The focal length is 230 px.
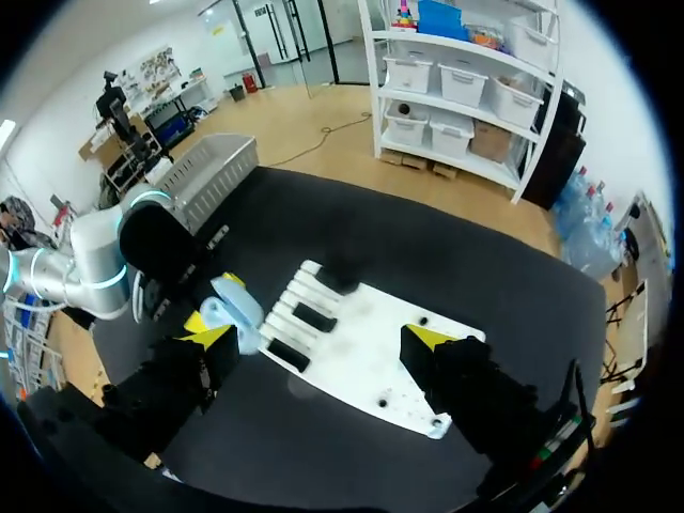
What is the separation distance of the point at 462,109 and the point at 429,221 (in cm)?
115.1

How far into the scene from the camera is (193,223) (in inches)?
17.29

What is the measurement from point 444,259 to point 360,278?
138mm

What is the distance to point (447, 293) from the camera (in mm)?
296

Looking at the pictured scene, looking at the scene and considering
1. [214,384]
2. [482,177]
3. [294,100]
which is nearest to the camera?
[214,384]

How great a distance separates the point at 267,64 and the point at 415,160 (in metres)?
3.461

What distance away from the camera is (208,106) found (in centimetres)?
311.6

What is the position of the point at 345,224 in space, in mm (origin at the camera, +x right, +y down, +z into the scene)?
(30, -42, 390)

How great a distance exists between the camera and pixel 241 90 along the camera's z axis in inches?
124.61

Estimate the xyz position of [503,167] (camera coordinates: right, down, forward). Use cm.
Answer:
(129.2, -60.4, 120.7)

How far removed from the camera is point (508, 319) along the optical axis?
9.91 inches

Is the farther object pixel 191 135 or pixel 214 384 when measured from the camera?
pixel 191 135

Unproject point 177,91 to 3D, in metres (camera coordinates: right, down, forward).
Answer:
(-2.564, -2.702, 2.492)

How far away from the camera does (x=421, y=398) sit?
0.222 metres

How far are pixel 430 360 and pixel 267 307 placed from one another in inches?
11.31

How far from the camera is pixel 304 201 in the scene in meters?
0.436

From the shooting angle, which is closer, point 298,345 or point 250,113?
point 298,345

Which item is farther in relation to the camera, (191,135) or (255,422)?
(191,135)

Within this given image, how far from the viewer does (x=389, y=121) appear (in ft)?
4.397

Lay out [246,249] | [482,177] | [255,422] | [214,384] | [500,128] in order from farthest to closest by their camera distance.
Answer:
[482,177]
[500,128]
[246,249]
[255,422]
[214,384]

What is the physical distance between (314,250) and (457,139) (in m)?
1.379

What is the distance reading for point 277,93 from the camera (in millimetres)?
2982

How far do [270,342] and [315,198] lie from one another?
281mm
